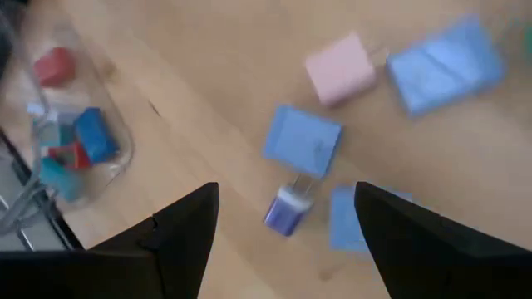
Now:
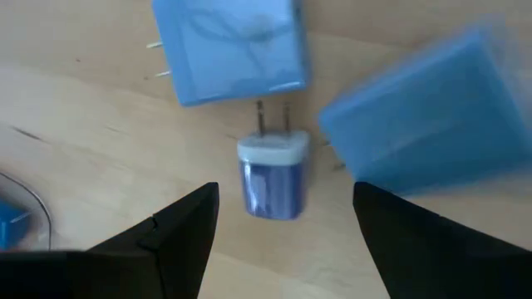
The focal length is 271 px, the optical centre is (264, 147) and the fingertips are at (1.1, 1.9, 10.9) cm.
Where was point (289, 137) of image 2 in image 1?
[305, 197]
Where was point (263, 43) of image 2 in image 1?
[316, 154]
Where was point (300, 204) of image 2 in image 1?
[292, 231]
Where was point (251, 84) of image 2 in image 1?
[301, 162]
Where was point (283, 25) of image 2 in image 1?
[329, 147]
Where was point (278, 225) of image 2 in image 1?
[274, 237]
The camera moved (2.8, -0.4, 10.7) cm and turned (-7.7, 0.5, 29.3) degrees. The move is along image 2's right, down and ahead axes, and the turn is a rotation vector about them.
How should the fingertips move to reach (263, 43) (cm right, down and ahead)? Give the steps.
In image 1: (316, 154)
Lens distortion: small
Corrected for the turn = (316, 154) rotated by (7.7, -0.5, -29.3) degrees = (302, 93)
Disparity in y = 93 - 43 = 50 px
Pixels from centre = 93 - 147 = -54 px
Depth = (focal length * move down - pixels from centre * move ahead) / disparity = (271 * (-0.4) - (-54) * 10.7) / 50 = (-108.4 - (-577.8)) / 50 = 469.4 / 50 = 9.4 cm
Right of the camera = (x - centre x) * depth / focal length = (263 - 264) * 9.4 / 271 = 0.0 cm
Down from the camera = (y - centre y) * depth / focal length = (43 - 147) * 9.4 / 271 = -3.6 cm
Offset = (right, down, depth) - fingertips = (0.0, -3.6, 9.4) - (1.1, 1.9, 10.9) = (-1.1, -5.5, -1.5) cm
Would the fingertips close on that exact spot? no
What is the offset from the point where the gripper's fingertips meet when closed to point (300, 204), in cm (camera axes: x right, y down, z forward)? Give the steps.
In image 1: (292, 231)
Lens distortion: small
Corrected for the turn = (292, 231) rotated by (7.7, -0.5, -29.3) degrees = (316, 171)
Disparity in y = 171 - 204 = -33 px
Pixels from centre = 171 - 147 = 24 px
Depth = (focal length * move down - pixels from centre * move ahead) / disparity = (271 * (-0.4) - 24 * 10.7) / (-33) = (-108.4 - 256.8) / (-33) = -365.2 / (-33) = 11.1 cm
Right of the camera = (x - centre x) * depth / focal length = (300 - 264) * 11.1 / 271 = 1.5 cm
Down from the camera = (y - centre y) * depth / focal length = (204 - 147) * 11.1 / 271 = 2.3 cm
Offset = (right, down, depth) - fingertips = (1.5, 2.3, 11.1) - (1.1, 1.9, 10.9) = (0.4, 0.4, 0.2) cm
Would the fingertips close on that exact spot? yes
